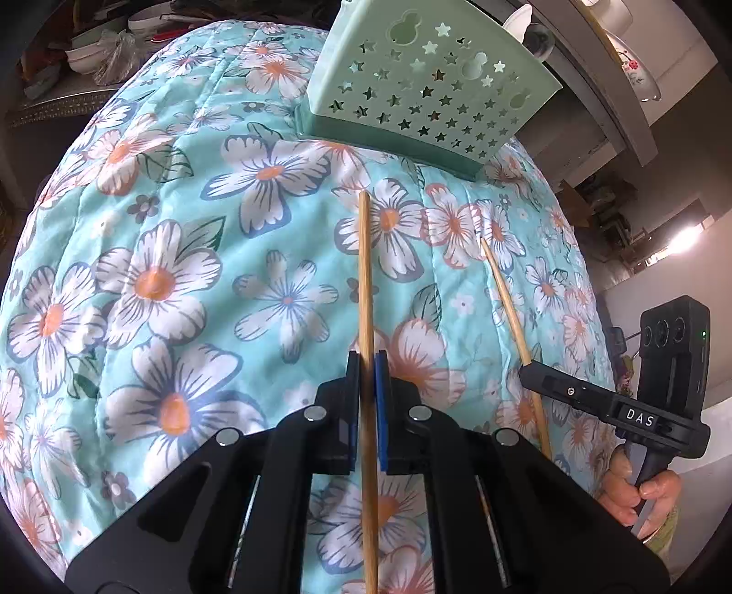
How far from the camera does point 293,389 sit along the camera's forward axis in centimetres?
10.7

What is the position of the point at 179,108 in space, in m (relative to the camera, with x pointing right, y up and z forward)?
(-0.128, 0.124, 0.129)

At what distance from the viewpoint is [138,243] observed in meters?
0.100

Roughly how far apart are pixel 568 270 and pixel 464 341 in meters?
0.210

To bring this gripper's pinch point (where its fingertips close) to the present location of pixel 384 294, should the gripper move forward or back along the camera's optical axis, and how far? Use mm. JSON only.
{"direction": "forward", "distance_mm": 21}

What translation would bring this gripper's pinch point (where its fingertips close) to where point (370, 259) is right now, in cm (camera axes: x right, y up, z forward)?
(0.1, 5.1, 1.9)

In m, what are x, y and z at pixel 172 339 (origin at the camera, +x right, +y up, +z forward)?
(-0.079, -0.020, 0.092)

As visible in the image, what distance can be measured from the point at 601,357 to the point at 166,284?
0.393 metres

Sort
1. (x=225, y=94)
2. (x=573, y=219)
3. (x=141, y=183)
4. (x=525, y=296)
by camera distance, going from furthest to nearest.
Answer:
(x=573, y=219)
(x=525, y=296)
(x=225, y=94)
(x=141, y=183)

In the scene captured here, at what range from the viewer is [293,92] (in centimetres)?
18.7

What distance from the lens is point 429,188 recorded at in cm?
20.5

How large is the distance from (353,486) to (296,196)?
151 mm

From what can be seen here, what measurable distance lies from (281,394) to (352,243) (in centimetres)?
8.8

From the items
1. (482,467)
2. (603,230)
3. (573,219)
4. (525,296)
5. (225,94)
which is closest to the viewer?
(482,467)

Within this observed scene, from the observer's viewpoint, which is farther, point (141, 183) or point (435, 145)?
point (435, 145)

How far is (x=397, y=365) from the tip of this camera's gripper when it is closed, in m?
0.017

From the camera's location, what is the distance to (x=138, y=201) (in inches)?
4.08

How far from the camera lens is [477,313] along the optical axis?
6.92 inches

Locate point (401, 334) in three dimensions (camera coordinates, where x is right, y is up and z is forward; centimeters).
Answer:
(1.8, -2.3, 14.6)

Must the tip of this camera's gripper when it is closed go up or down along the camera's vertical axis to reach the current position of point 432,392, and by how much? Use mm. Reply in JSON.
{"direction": "down", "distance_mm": 19}

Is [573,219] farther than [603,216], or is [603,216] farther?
[603,216]

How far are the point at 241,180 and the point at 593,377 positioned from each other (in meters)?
0.353

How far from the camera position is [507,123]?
193 mm

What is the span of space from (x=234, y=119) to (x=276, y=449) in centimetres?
18.6

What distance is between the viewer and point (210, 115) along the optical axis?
13.8cm

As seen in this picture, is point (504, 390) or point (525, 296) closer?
point (504, 390)

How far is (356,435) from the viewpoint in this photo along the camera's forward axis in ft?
0.246
